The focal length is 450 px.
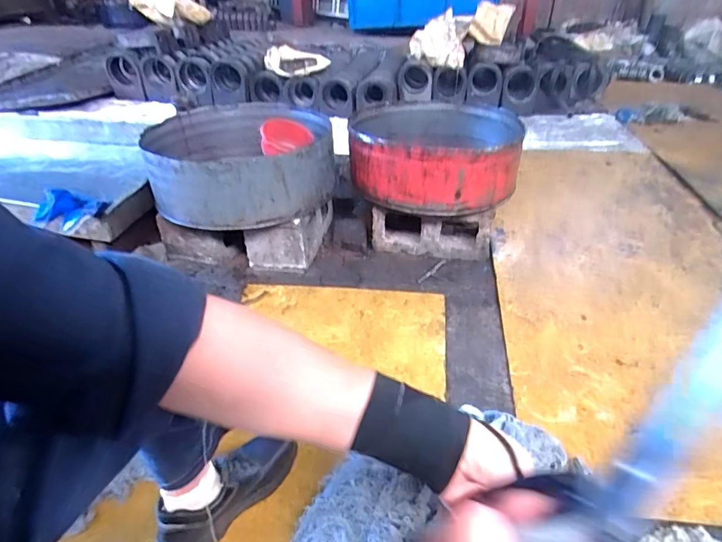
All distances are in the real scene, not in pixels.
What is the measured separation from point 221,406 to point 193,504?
490 mm

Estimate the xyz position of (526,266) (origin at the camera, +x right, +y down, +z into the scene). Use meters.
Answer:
(0.519, -0.014, 1.367)

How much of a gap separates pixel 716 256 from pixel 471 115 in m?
0.94

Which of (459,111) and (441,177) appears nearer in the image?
(441,177)

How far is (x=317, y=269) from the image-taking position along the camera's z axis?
1.43m

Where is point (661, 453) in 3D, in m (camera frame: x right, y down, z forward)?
(0.594, 0.360, 0.841)

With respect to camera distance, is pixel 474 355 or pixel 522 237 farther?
pixel 522 237

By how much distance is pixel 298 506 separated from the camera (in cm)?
80.3

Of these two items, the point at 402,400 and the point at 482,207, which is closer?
the point at 402,400

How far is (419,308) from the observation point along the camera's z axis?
124.0cm

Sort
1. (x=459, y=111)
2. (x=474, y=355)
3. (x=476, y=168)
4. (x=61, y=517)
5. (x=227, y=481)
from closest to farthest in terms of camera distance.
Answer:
(x=61, y=517) → (x=227, y=481) → (x=474, y=355) → (x=476, y=168) → (x=459, y=111)

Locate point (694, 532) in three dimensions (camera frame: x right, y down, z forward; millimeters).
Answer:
(540, 423, 686)

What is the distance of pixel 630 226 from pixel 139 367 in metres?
1.70

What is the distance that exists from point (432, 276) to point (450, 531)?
1.22 metres

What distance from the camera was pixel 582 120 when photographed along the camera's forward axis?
251.7 cm

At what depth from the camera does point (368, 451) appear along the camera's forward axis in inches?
13.45

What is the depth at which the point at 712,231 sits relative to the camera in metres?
1.48

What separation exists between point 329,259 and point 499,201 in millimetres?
561

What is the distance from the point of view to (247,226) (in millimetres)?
1302

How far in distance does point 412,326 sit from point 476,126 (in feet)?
2.72

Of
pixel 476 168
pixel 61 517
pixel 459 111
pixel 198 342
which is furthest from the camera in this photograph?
pixel 459 111

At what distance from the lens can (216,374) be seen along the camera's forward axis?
1.074 ft

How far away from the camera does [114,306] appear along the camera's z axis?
0.930ft
